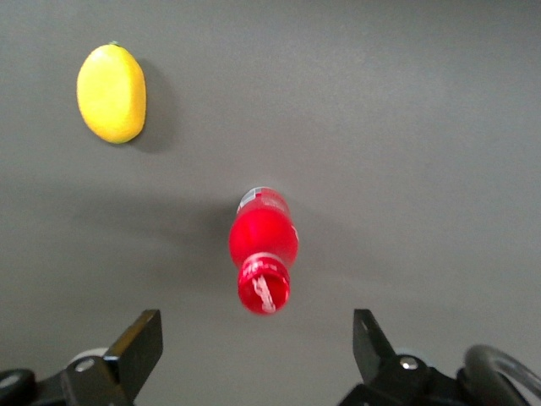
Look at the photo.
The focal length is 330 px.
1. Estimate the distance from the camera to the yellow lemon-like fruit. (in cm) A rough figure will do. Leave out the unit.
27
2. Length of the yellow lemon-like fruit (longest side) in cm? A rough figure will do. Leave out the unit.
8
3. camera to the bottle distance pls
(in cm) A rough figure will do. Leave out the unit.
20
